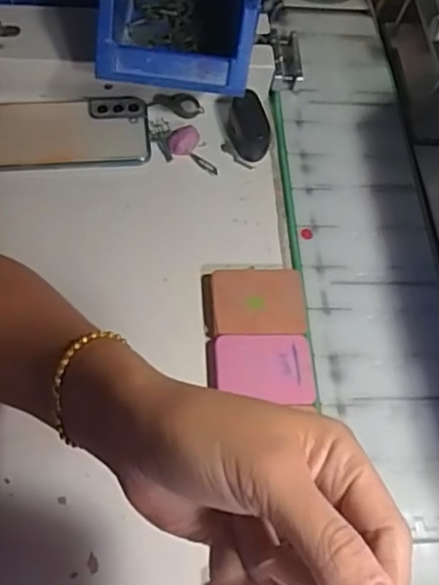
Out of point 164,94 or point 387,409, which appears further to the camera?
point 164,94

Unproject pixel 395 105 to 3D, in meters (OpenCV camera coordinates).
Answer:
(0.166, -0.179, 0.590)

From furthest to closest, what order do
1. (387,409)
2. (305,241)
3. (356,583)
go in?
(305,241), (387,409), (356,583)

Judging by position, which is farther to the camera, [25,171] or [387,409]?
[25,171]

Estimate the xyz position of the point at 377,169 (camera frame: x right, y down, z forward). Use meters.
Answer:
(0.140, -0.110, 0.556)

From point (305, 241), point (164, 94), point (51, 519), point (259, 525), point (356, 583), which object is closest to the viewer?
point (356, 583)

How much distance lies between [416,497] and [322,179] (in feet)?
0.875

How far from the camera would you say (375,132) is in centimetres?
57.3

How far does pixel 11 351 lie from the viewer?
32.4 cm

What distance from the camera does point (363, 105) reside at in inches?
23.19

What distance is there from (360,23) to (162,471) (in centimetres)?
56.9

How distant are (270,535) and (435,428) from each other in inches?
10.72

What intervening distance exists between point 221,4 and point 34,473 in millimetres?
409

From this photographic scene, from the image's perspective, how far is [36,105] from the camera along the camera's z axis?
0.558 m

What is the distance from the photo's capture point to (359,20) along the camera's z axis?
0.655 m

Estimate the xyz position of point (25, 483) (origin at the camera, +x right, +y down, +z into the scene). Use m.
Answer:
(-0.132, 0.128, 0.414)

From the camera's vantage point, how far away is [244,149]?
554 mm

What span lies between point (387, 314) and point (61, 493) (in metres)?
0.278

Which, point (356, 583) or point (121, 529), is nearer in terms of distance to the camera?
point (356, 583)

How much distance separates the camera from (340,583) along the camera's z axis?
0.650ft

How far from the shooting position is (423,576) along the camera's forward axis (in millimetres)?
413

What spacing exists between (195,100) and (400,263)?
0.239 meters

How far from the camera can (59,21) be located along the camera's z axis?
58.2 cm
